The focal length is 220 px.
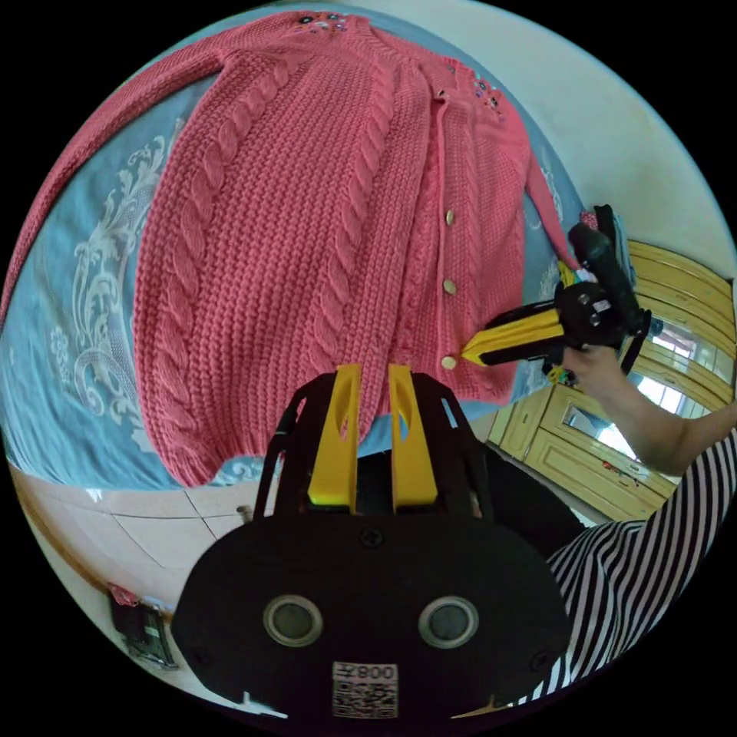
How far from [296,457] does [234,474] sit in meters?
0.17

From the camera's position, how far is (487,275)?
9.08 inches

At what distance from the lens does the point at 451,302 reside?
21.6 cm

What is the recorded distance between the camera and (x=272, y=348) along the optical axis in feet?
0.50

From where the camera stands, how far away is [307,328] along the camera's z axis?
15.9 cm

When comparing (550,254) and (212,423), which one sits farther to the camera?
(550,254)

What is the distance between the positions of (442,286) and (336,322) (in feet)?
0.39

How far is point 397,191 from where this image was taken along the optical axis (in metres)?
0.15

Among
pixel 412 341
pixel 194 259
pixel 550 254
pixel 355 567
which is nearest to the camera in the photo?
pixel 355 567

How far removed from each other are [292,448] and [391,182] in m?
0.22

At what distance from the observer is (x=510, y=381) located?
0.27m

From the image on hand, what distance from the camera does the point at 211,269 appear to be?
11.2cm

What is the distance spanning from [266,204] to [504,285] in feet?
0.94

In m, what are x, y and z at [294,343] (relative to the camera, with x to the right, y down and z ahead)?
(-0.060, -0.024, 0.159)

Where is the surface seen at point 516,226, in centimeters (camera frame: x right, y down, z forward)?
(20.6, -21.2, 22.3)

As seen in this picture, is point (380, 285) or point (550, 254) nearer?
point (380, 285)

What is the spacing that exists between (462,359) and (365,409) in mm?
127

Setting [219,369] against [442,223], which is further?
[442,223]

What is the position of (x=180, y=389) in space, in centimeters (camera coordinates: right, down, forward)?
(-13.3, 1.0, 11.3)

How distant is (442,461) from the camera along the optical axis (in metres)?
0.07

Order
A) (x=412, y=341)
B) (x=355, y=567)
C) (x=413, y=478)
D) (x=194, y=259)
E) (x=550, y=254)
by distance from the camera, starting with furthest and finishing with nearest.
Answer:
(x=550, y=254) > (x=412, y=341) > (x=194, y=259) > (x=413, y=478) > (x=355, y=567)

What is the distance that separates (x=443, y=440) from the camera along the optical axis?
80 millimetres

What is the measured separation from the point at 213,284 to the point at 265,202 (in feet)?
0.22
